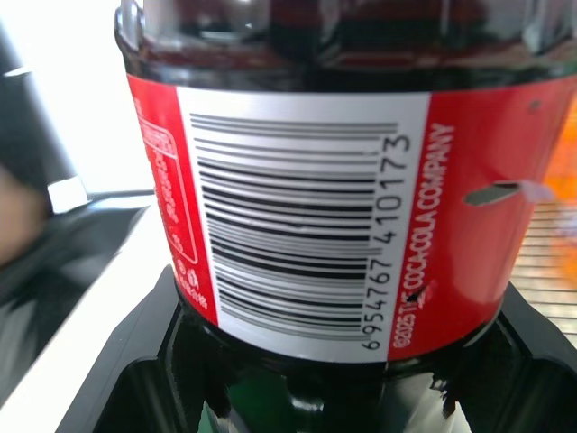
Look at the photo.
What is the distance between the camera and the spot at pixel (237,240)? 54 millimeters
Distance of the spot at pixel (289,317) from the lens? 55 millimeters
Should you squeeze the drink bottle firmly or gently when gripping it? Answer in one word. Gently
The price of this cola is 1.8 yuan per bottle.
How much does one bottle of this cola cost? One bottle of this cola costs 1.8 yuan.
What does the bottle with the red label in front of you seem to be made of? It seems to be made of clear plastic.
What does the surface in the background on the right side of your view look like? It is a light tan surface with thin dark parallel lines, and there are blurry orange things on it.
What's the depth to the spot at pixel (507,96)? 43 millimeters
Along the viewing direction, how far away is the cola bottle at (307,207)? 49 millimeters
